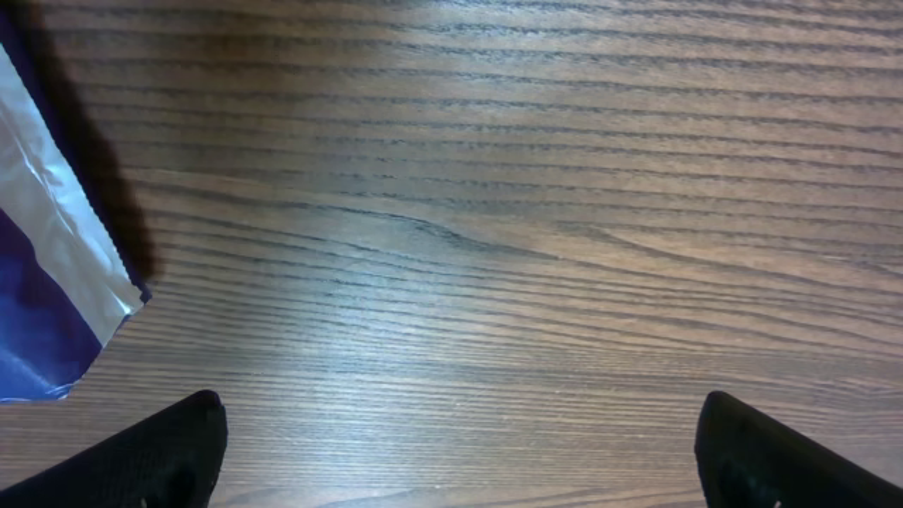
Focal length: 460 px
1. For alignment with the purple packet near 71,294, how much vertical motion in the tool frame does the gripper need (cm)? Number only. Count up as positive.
1
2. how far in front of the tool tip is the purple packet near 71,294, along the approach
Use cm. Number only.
3
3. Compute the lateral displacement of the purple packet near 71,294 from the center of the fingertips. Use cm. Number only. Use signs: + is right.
-10
